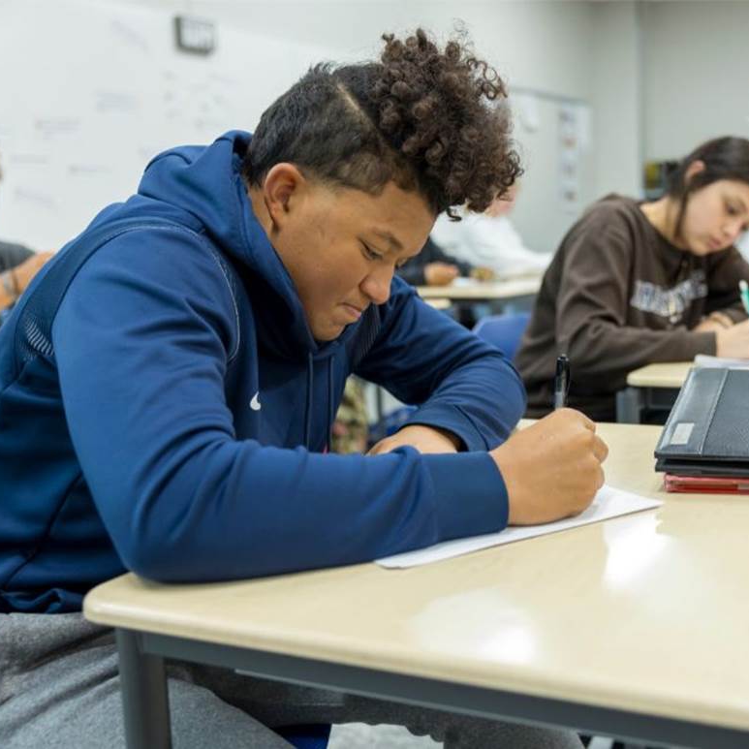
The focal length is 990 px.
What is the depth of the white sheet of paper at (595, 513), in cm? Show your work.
Opposite edges: (375, 564), (648, 497)
Actual size ≈ 24.8 cm
Size in the image = √((648 - 375)² + (564 - 497)²) = 281 px
Depth = focal length · actual size / size in the image = 990 · 24.8 / 281 = 87.4 cm
